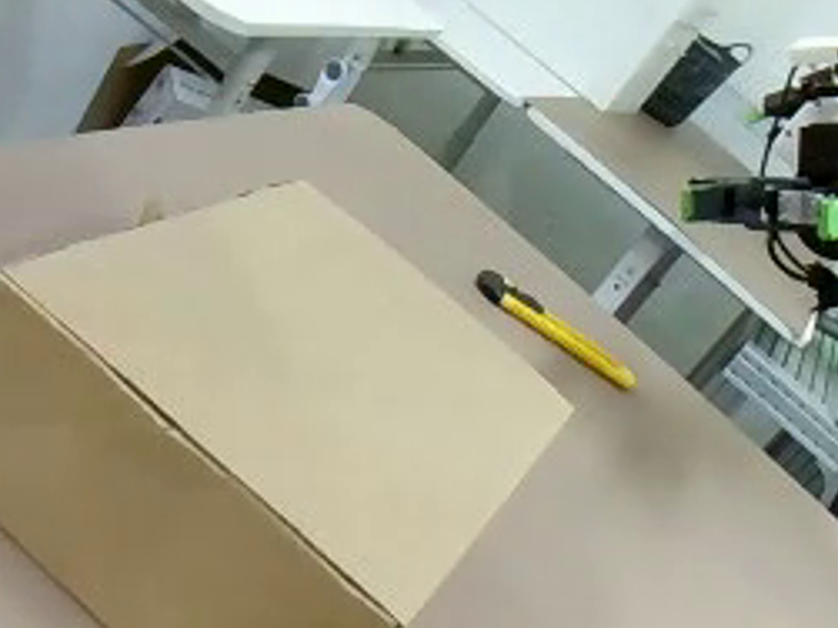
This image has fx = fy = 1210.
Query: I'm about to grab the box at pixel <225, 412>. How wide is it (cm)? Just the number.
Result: 17.3
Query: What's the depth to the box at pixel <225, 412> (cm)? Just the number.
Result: 40.2
